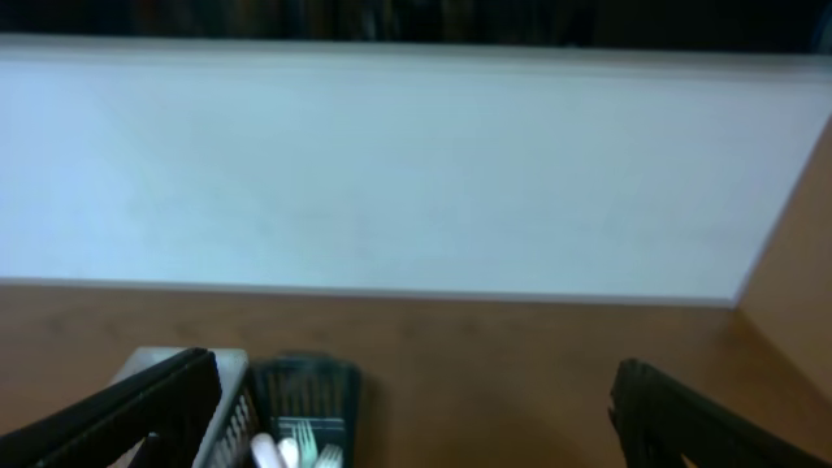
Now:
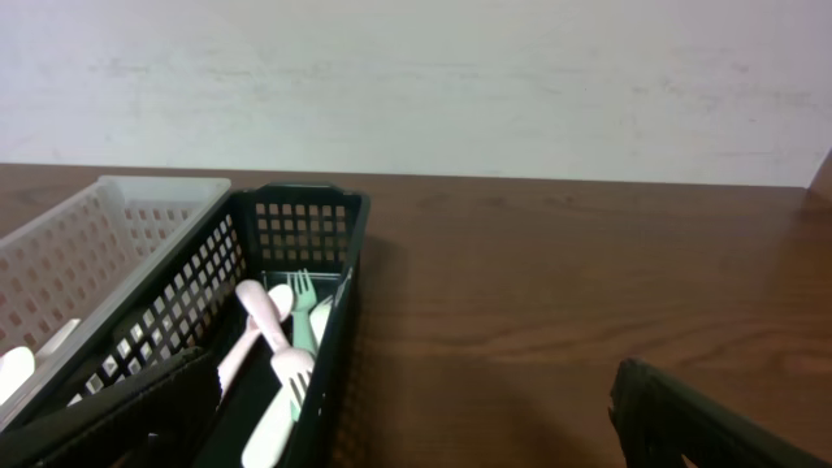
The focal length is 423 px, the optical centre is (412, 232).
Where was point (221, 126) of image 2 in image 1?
[227, 255]
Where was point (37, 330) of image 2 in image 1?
out of view
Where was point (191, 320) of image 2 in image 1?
out of view
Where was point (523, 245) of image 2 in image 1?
[488, 379]
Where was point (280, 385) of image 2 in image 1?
out of view
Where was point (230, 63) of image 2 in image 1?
[237, 207]
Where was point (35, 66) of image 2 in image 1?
[62, 206]
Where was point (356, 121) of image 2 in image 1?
[347, 253]
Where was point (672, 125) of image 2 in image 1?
[618, 254]
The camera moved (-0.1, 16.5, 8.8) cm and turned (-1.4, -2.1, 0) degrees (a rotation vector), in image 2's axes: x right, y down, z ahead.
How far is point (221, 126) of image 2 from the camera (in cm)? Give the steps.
Match in image 1: (227, 255)
Lens distortion: small
Without the rotation = (227, 255) rotated by (1.4, 2.1, 0) degrees = (245, 244)
Shift in y = 244 - 126 = 118 px
Pixels from centre = 244 - 232 = 12 px
Depth = (focal length * move down - pixels from centre * move ahead) / shift = (423 * 16.5 - 12 * 8.8) / 118 = (6979.5 - 105.6) / 118 = 6873.9 / 118 = 58.3 cm
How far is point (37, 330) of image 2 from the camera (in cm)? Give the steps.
Match in image 1: out of view, so can't triangulate
Depth by eye ≈ 30.5 cm
